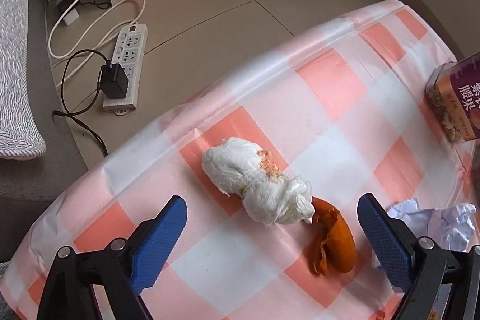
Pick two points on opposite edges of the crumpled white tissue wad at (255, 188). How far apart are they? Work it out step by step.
Real span ≈ 2.9 cm
Endpoints: (243, 205), (275, 165)
Apparent span = sqrt((275 - 243)^2 + (205 - 165)^2) = 51 px
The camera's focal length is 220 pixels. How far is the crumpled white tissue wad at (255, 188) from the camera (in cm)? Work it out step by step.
Distance from the camera = focal length * real span / apparent span = 220 * 2.9 / 51 = 12.5 cm
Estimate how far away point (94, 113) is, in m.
0.354
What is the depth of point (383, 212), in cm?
8.9
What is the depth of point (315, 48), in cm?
19.5
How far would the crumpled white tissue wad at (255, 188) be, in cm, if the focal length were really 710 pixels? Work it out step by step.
Distance from the camera = focal length * real span / apparent span = 710 * 2.9 / 51 = 40.4 cm
